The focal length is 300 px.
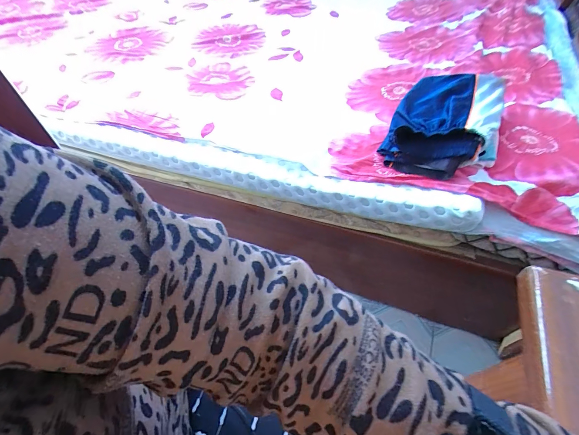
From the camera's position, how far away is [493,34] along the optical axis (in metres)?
0.89

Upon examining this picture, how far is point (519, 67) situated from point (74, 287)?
1044mm

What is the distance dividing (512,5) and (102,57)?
1.33 m

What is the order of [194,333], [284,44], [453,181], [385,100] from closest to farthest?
[194,333] < [453,181] < [385,100] < [284,44]

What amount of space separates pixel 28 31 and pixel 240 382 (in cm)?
154.4

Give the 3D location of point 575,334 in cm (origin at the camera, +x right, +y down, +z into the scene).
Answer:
(20.3, 8.3, 21.4)

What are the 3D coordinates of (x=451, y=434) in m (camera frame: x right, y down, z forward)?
(0.078, 0.105, 0.145)

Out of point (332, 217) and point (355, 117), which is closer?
point (332, 217)

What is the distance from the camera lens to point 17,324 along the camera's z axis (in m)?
0.11

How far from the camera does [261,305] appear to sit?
0.524 ft

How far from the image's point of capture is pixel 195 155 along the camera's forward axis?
71.6 cm

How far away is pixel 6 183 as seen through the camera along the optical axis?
0.363 feet

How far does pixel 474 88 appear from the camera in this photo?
2.139 ft

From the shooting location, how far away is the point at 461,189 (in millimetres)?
540

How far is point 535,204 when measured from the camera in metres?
0.53

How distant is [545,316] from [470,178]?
0.39m

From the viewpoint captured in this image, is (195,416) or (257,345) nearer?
(257,345)

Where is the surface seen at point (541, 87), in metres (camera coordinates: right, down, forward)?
(0.609, -0.314, 0.726)

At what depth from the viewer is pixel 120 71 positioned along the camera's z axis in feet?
3.10

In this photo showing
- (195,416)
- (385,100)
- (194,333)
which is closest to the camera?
(194,333)

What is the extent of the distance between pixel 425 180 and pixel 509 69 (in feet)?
1.63

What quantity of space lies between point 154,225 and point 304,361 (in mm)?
101

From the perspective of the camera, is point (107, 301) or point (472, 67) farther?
point (472, 67)
